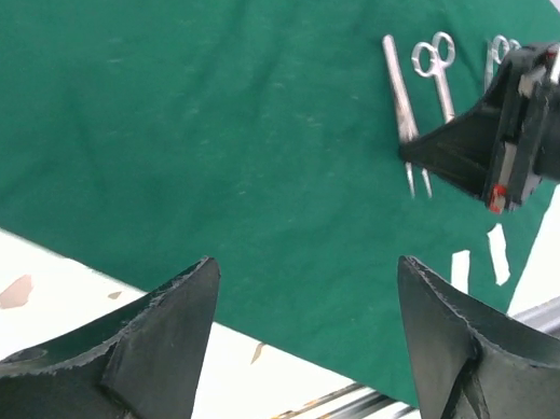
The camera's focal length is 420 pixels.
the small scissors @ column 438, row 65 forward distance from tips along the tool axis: 0.24m.
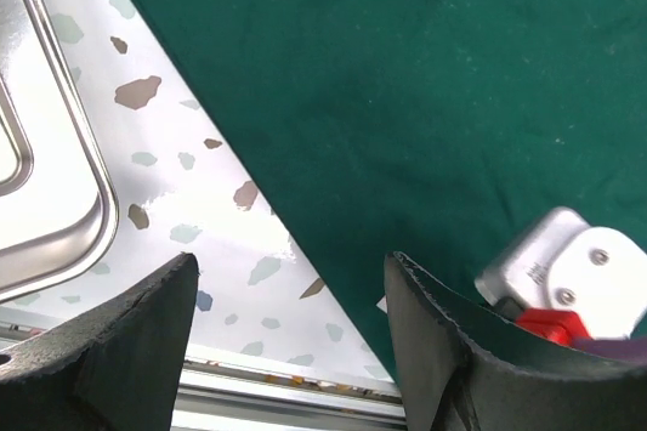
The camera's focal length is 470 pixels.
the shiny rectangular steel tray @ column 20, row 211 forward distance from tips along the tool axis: 0.05m.
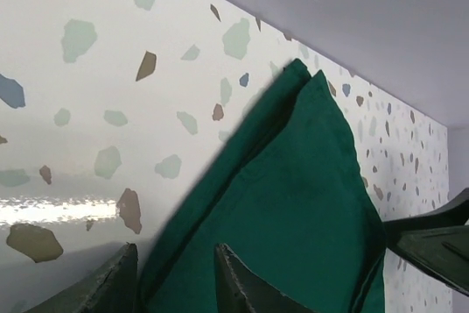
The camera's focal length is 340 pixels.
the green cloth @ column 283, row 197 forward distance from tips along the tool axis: 0.07m.
